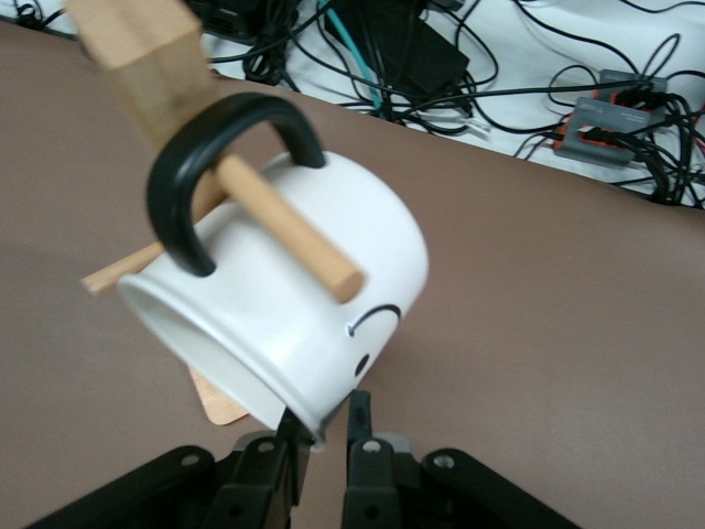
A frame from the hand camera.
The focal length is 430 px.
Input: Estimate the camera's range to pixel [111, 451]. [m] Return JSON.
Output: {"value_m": 0.374}
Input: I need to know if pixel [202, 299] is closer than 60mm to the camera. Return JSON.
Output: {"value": false}
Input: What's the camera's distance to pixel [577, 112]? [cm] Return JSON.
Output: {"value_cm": 51.4}
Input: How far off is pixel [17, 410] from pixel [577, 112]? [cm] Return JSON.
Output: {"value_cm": 66.5}
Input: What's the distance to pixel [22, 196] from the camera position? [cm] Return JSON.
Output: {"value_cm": 43.6}
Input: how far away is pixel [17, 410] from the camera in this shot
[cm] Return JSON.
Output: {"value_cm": 37.5}
